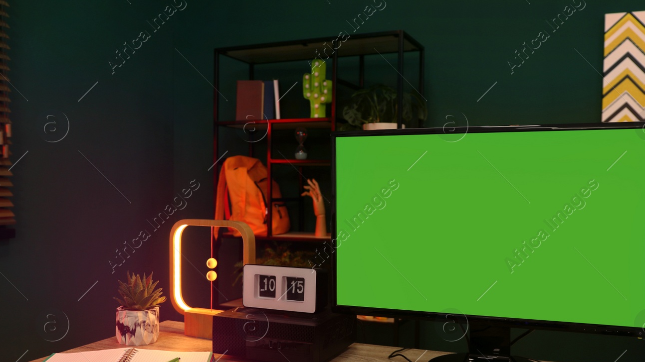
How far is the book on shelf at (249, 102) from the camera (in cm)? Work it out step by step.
Edge pixels: (249, 80), (249, 119)
Physical size ≈ 22.6 cm
Apparent size = 119 - 80 = 39 px
Focal length ≈ 540 px
Distance from the camera = focal length × physical size / apparent size = 540 × 22.6 / 39 = 312.9 cm
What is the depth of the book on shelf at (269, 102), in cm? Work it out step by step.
Edge pixels: (267, 80), (270, 119)
Physical size ≈ 22.3 cm
Apparent size = √((270 - 267)² + (119 - 80)²) = 39 px
Distance from the camera = focal length × physical size / apparent size = 540 × 22.3 / 39 = 308.8 cm
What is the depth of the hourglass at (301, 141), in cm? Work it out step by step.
Edge pixels: (301, 128), (301, 159)
Physical size ≈ 17.8 cm
Apparent size = 159 - 128 = 31 px
Distance from the camera = focal length × physical size / apparent size = 540 × 17.8 / 31 = 310.1 cm
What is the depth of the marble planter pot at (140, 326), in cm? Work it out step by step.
Edge pixels: (115, 326), (159, 326)
Physical size ≈ 11.0 cm
Apparent size = 159 - 115 = 44 px
Distance from the camera = focal length × physical size / apparent size = 540 × 11.0 / 44 = 135.0 cm
